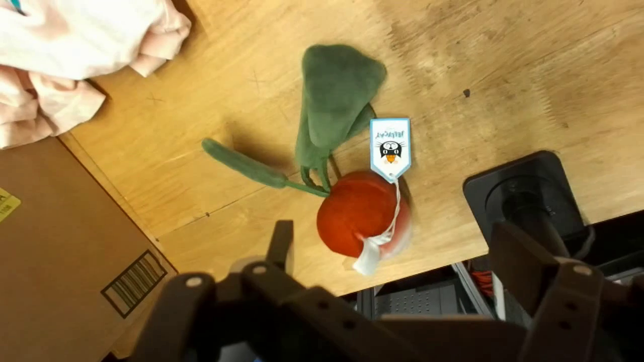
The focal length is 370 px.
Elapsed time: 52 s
What's the distance to the turnip @ 357,211 from the camera position, in m?
~0.294 m
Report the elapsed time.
52 s
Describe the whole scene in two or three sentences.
A plush vegetable toy with a reddish round body and green fabric leaves lies on a worn wooden surface, with a paper tag attached to it. A pale pink cloth is at the upper left, and a brown cardboard piece with a barcode is at the lower left. Dark gripper parts show along the bottom, and a black object with a square base stands on the right.
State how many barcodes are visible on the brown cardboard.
One barcode
